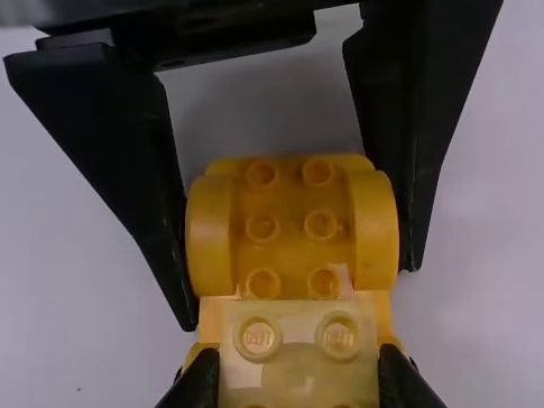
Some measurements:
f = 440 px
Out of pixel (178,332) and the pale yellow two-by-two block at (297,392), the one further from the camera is pixel (178,332).
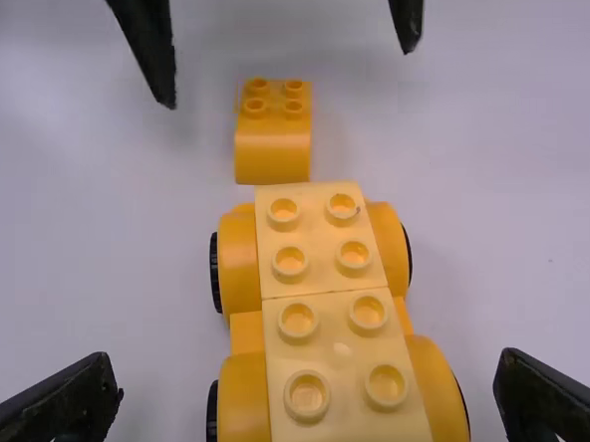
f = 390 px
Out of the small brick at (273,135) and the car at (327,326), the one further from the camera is the small brick.
